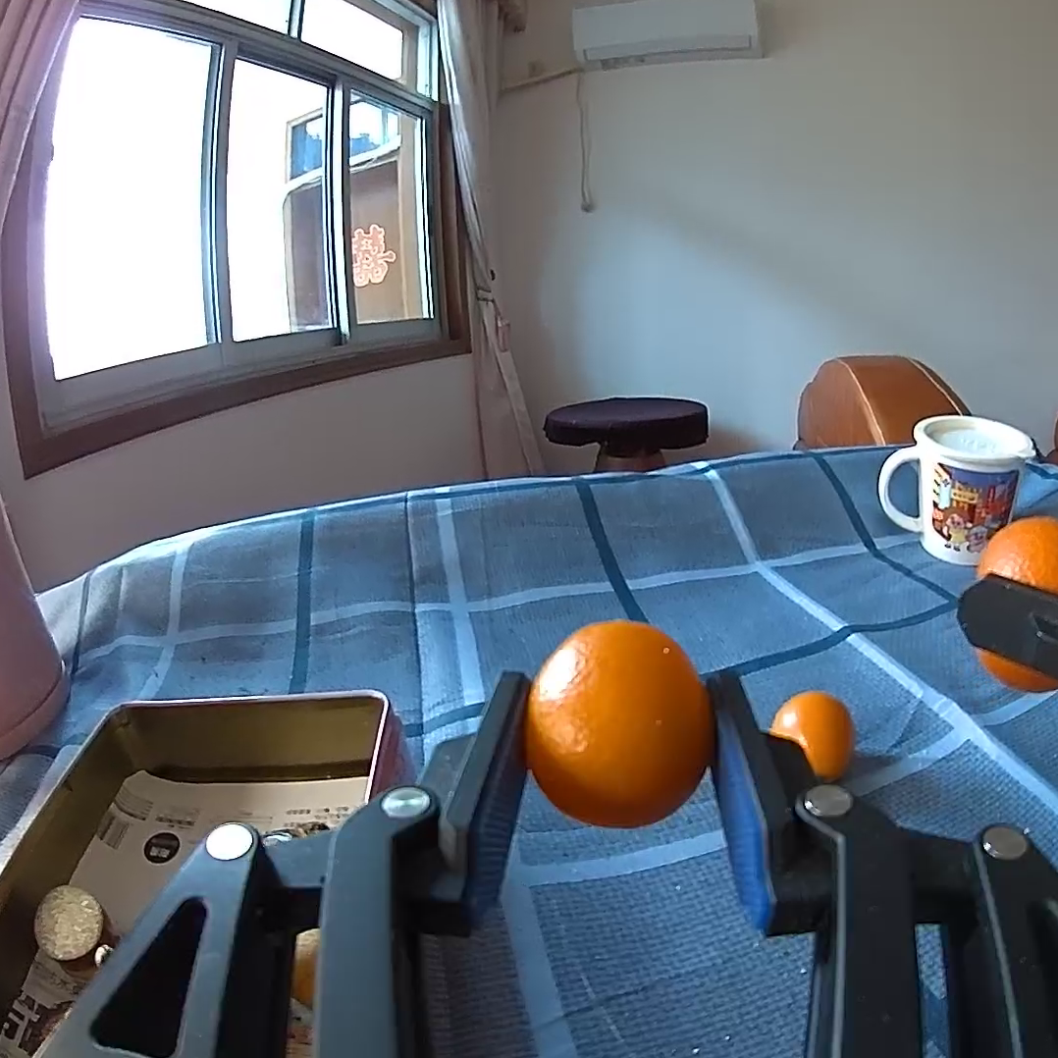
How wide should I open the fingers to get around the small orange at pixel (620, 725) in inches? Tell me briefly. Just about 1.3 in.
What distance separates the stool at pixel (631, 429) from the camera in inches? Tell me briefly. Close to 80.7 in.
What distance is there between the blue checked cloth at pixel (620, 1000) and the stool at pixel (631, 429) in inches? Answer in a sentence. It's about 77.9 in.
